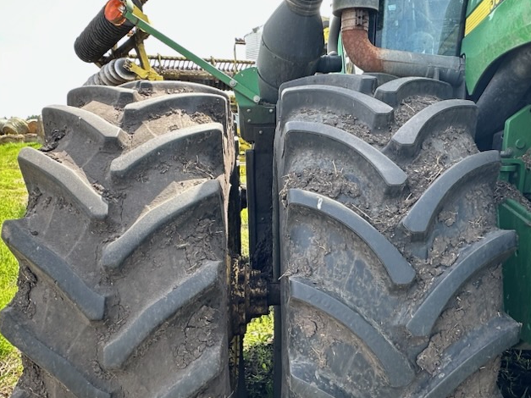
distance from camera to the dual rear tire at (336,306)?
Answer:
That's 3.0 m.
